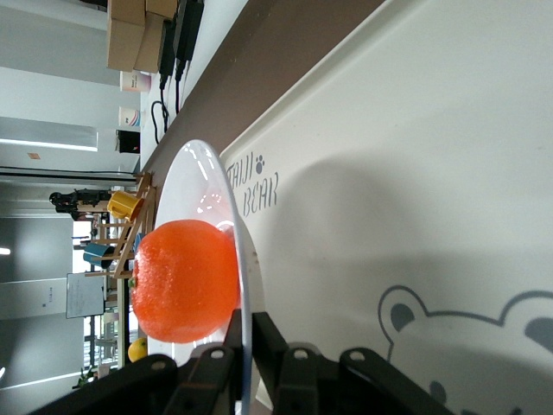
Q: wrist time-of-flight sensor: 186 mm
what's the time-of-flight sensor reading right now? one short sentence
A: the time-of-flight sensor reads 186 mm.
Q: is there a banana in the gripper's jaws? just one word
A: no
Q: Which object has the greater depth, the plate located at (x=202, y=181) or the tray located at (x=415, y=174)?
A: The plate.
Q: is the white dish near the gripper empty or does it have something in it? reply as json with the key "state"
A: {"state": "has something in it"}
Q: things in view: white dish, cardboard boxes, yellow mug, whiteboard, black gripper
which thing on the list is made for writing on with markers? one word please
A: whiteboard
